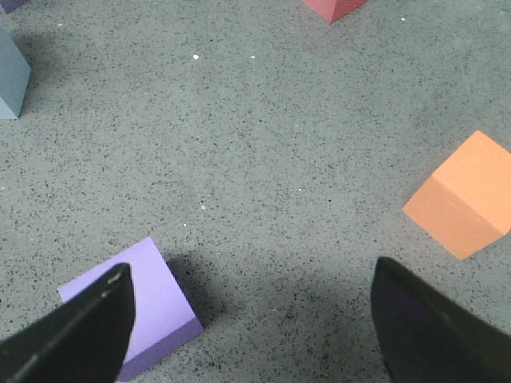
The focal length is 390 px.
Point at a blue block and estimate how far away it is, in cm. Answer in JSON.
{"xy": [14, 69], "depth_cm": 35.4}
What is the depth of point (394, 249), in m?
0.317
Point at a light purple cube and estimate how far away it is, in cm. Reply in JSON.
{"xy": [168, 323], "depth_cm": 22.9}
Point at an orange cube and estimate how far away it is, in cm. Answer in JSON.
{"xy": [461, 205], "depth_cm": 27.4}
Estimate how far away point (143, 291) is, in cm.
23.7
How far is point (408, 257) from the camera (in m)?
0.314
